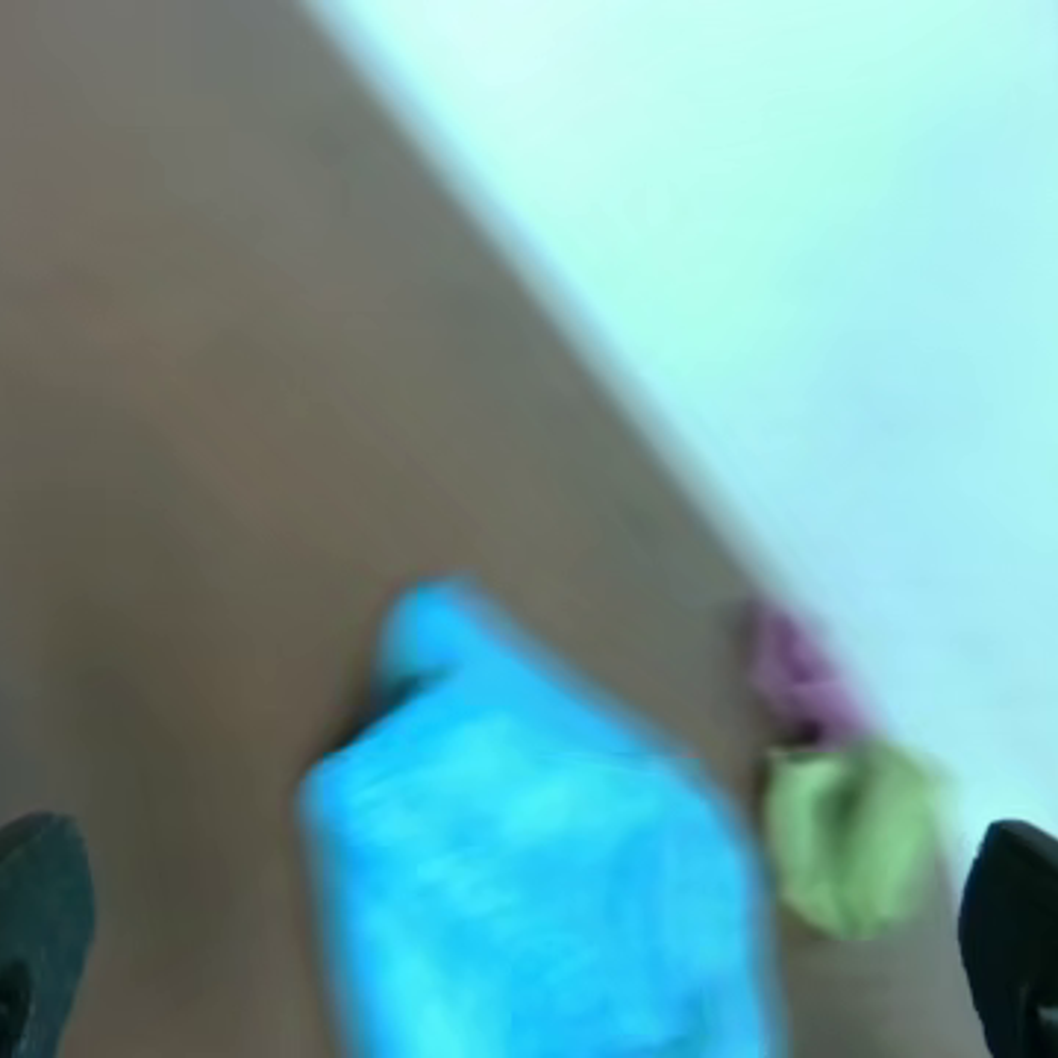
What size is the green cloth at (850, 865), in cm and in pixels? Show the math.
True size: about 12.4 cm
Edge pixels: (850, 747), (850, 936)
Apparent size = 936 - 747 = 189 px
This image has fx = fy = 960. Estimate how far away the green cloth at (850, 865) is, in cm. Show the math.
Distance from the camera = focal length * true size / apparent size = 960 * 12.4 / 189 = 63.0 cm
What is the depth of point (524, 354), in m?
0.60
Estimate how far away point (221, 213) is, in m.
0.38
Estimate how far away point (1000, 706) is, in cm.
89.9
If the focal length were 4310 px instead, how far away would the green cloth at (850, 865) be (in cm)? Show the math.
Distance from the camera = focal length * true size / apparent size = 4310 * 12.4 / 189 = 282.8 cm
